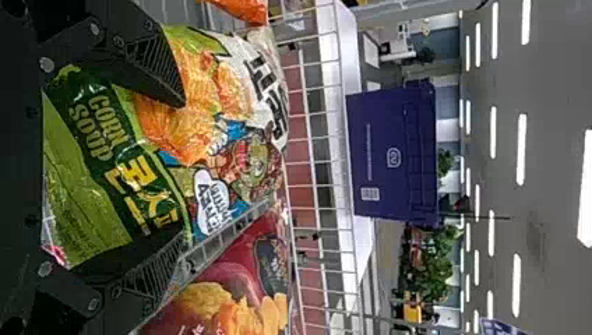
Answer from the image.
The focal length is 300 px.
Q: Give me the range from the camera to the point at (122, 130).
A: about 14.6 cm
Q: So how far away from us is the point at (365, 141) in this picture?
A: about 117.8 cm
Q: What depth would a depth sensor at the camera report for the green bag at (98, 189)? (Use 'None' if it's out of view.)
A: about 14.5 cm
